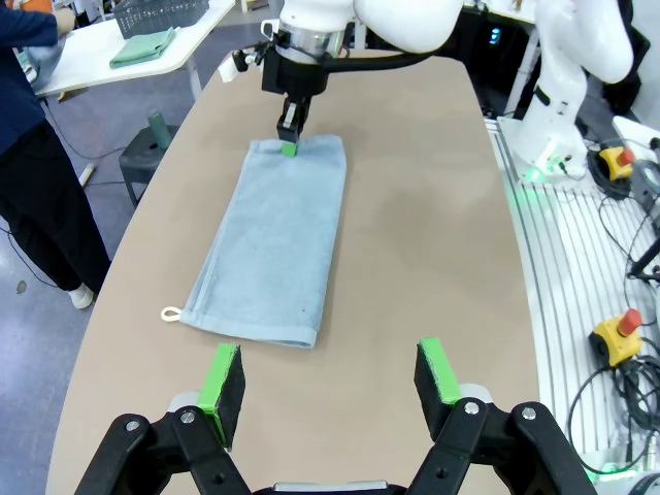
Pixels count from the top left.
Please identify which of pixel 230,23 and pixel 421,96 is nearest the camera. Use a full sentence.
Weighing pixel 230,23 against pixel 421,96 for camera distance, the nearer is pixel 421,96.
What's the 3D distance pixel 421,96 to pixel 138,272? (Unit: millimeters) Use a full sentence.
Measured point to point, pixel 421,96 and pixel 138,272 are 628 mm apart.
Can you estimate how far pixel 220,242 is from pixel 230,23? (Unit: millimeters) Use a full sentence.
From pixel 230,23 to pixel 220,242 it is 3449 mm.
Does pixel 473,172 or pixel 220,242 sit farther from the camera? Use a full sentence.
Between pixel 473,172 and pixel 220,242, the object deeper in the scene is pixel 473,172.
Say the depth of pixel 138,272. (Unit: millimeters) Use a full sentence.
The camera sees pixel 138,272 at a depth of 490 mm.
Find the distance between pixel 269,161 and the camera. (Unit: millimeters) Use a full sentence.
The distance between the lens and pixel 269,161 is 604 mm.
